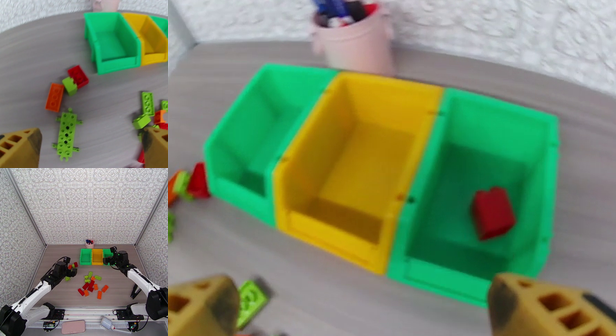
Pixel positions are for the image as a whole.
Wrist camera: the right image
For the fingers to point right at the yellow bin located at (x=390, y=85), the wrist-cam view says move up.
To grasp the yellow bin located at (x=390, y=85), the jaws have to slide right.
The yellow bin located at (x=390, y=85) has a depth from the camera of 12 inches.
